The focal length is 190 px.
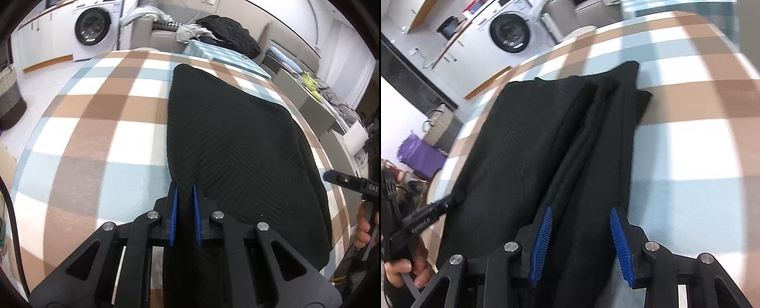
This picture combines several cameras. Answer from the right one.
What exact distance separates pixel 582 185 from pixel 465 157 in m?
0.34

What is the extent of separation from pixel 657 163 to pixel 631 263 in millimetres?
110

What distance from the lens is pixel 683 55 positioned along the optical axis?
0.689ft

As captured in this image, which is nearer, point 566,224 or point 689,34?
point 566,224

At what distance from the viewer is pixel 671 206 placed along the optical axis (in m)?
0.13

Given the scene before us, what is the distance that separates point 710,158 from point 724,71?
0.446 ft

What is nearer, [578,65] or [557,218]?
[557,218]

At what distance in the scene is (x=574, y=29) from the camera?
4.439ft

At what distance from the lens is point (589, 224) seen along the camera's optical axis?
0.462ft

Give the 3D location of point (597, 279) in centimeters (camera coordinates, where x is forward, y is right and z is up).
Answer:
(12.1, 2.0, -9.5)

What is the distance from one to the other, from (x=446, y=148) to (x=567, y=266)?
1.75 meters

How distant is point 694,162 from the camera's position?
136 millimetres

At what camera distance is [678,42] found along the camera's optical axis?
0.23 m

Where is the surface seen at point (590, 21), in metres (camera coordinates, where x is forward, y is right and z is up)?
(1.248, 0.148, 1.074)

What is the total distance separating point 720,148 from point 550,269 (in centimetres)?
17.8

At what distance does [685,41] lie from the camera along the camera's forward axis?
225 mm

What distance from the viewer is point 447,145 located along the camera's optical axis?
4.715 ft

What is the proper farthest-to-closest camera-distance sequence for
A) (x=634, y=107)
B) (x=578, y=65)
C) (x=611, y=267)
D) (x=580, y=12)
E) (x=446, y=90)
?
(x=446, y=90) → (x=580, y=12) → (x=578, y=65) → (x=634, y=107) → (x=611, y=267)

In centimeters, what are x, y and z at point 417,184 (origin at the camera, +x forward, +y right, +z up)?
(126.9, -137.4, -24.1)

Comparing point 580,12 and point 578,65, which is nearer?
point 578,65

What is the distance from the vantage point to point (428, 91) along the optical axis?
225.7cm

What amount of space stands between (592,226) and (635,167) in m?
0.07

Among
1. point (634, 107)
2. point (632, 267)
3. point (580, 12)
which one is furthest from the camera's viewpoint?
point (580, 12)
